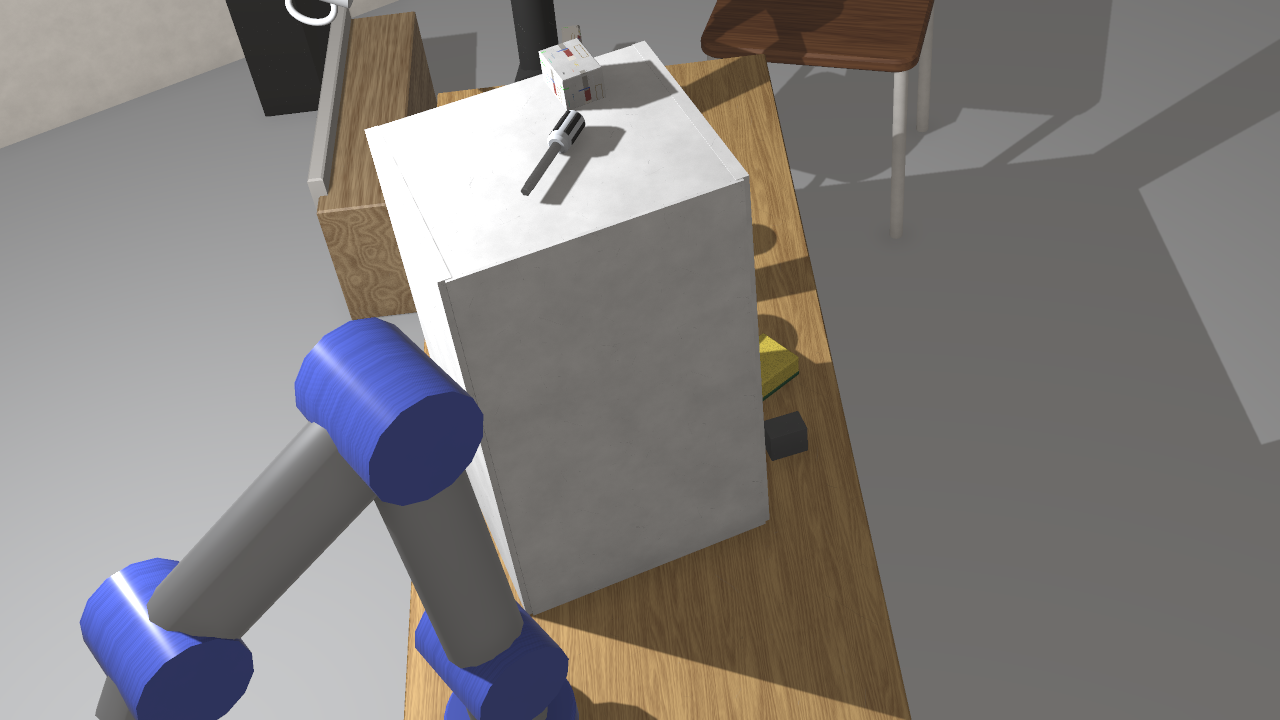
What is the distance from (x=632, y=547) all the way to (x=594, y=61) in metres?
0.555

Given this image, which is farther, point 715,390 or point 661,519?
point 661,519

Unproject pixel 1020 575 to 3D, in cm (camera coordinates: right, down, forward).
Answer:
(65.9, 37.3, 254.9)

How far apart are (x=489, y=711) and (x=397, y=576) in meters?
1.284

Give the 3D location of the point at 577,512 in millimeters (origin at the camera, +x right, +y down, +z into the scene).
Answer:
(-68, 166, 1603)

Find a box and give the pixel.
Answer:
(572, 74)

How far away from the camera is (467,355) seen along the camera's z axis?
138.9 cm

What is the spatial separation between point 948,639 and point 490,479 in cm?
121.8

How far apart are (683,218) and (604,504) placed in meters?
0.380

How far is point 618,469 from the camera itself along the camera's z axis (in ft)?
5.193

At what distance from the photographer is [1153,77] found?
137.34 inches

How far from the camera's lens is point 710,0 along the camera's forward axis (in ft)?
12.831

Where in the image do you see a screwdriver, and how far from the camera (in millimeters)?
(556, 145), 1419 millimeters

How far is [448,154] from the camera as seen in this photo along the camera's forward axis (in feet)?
4.769

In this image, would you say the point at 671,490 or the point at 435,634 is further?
the point at 671,490

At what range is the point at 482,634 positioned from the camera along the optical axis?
1.390 metres

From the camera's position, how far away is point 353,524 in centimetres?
277.7

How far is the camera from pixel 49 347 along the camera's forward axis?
10.535 ft

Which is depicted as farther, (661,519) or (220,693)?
(661,519)
